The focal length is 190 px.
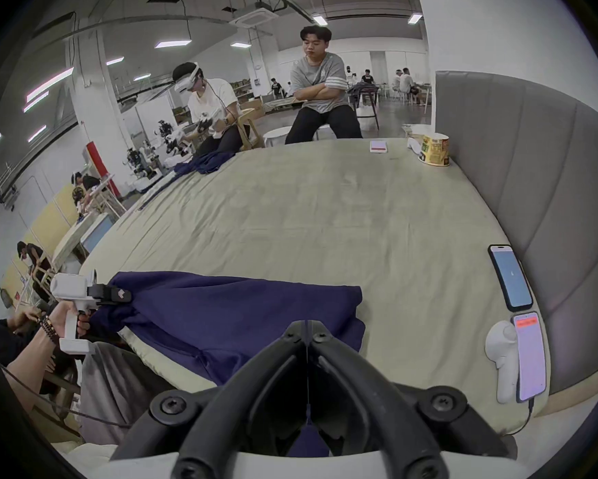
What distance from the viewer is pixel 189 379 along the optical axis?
25.8cm

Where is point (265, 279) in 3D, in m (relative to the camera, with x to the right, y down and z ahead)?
(-0.069, 0.080, 0.386)

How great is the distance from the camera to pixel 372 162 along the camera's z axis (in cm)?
66.7

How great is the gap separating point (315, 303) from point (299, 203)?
0.332 metres

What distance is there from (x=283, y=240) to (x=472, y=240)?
1.466ft

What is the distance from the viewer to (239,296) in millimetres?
323

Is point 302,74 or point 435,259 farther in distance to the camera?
point 302,74

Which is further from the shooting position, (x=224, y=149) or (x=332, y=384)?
(x=224, y=149)

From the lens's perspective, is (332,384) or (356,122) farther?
(356,122)

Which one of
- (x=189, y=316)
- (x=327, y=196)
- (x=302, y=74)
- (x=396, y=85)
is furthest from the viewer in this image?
(x=396, y=85)

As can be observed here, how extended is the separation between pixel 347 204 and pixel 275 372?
19.02 inches

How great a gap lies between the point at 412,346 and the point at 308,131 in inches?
55.93

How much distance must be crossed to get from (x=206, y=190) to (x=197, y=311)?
636 millimetres

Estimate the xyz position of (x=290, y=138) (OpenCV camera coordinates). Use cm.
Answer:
(-6.4, -72.7, 127.8)

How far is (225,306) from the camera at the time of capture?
0.312 meters

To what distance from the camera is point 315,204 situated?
0.534 m

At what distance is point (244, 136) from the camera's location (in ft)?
4.285

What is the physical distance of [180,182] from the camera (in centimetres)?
103.2

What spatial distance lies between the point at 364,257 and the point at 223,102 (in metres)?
1.527

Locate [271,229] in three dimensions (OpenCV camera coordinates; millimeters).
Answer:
(-71, -26, 495)

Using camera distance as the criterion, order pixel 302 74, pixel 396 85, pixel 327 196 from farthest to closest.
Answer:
1. pixel 396 85
2. pixel 302 74
3. pixel 327 196

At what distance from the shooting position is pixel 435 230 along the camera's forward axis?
374mm

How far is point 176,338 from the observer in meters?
0.296
